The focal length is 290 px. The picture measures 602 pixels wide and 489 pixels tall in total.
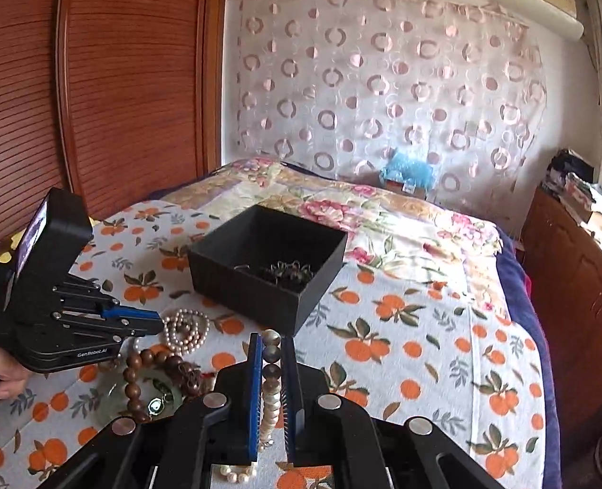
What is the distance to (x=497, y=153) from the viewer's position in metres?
1.60

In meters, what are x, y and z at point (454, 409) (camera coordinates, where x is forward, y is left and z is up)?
(0.208, -0.144, -0.143)

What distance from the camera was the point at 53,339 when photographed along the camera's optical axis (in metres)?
0.13

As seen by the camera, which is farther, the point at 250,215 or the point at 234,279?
the point at 250,215

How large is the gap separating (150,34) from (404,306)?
1.23 metres

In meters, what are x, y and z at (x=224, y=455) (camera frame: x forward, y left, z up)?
(0.060, 0.019, -0.054)

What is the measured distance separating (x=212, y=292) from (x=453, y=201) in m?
2.02

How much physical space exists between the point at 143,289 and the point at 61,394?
0.16 metres

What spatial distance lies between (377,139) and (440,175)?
50.8 cm

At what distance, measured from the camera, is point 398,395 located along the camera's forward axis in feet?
0.72

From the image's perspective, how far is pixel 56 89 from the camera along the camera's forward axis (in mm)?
571

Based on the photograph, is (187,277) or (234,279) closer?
(234,279)

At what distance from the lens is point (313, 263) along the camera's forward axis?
34.9 cm

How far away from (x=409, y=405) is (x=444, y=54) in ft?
6.83

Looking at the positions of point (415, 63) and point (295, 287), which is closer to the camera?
point (295, 287)

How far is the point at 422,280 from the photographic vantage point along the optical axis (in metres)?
0.84

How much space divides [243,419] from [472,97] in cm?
214.5

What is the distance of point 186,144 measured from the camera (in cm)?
125.0

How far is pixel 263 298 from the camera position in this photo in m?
0.26

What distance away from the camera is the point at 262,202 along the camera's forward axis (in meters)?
1.23

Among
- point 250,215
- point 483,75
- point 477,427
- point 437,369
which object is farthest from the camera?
point 483,75

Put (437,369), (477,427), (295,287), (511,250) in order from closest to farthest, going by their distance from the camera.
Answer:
(477,427) → (437,369) → (295,287) → (511,250)

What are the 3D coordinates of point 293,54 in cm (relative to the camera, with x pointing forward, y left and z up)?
(181.3, 1.5, 139.4)
